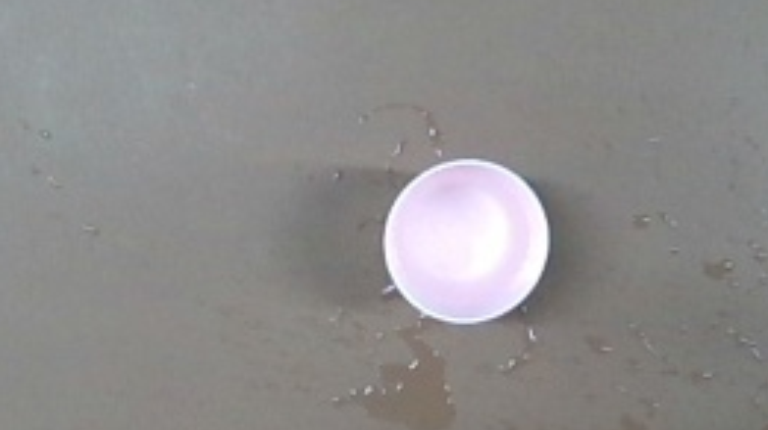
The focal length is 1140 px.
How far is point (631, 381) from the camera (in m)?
0.623
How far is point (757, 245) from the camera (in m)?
0.611
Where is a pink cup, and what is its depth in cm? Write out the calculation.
Location: (466, 240)
Edge pixels: (384, 242), (551, 242)
Apparent span = 551 - 384 = 167 px
Actual span ≈ 8.0 cm
Depth = focal length * actual span / apparent span = 1140 * 8.0 / 167 = 54.6 cm
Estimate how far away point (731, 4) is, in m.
0.593
